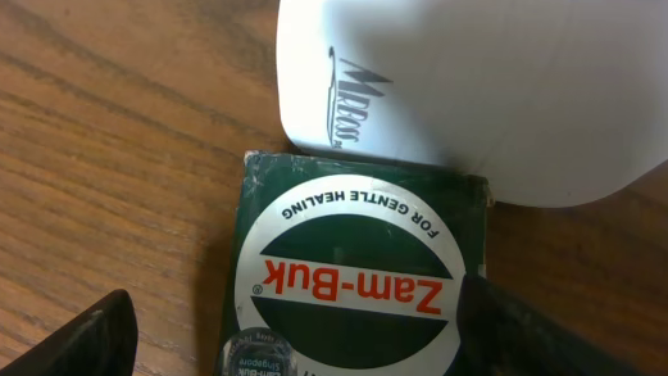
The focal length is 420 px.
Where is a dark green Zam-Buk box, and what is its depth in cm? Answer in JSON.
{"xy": [360, 235], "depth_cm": 9.9}
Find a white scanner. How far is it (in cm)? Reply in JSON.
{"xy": [491, 58], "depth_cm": 8.1}
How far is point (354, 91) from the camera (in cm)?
9.6
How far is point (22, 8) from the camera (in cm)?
16.2
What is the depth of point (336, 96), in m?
0.099
